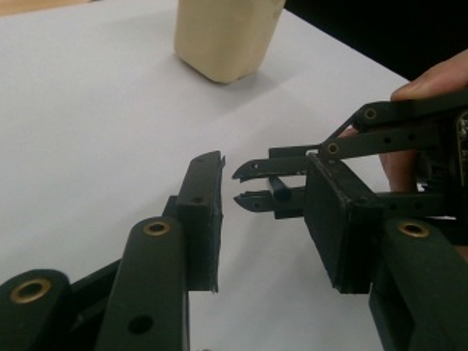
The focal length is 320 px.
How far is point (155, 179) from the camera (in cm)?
24.2
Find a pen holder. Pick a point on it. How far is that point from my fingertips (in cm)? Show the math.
Where the fingertips would meet: pixel (260, 181), depth ≈ 11.2 cm
Pen holder: pixel (224, 27), depth ≈ 28.9 cm
Forward = object depth − fingertip depth = 28.9 − 11.2 = 17.7 cm
Right of the fingertips ≈ -1.7 cm
Down from the fingertips ≈ -13.8 cm
Total distance = √(forward² + right² + down²) = √(17.7² + (-1.7)² + (-13.8)²) = 22.5 cm
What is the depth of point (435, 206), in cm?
13.5
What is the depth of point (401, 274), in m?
0.062
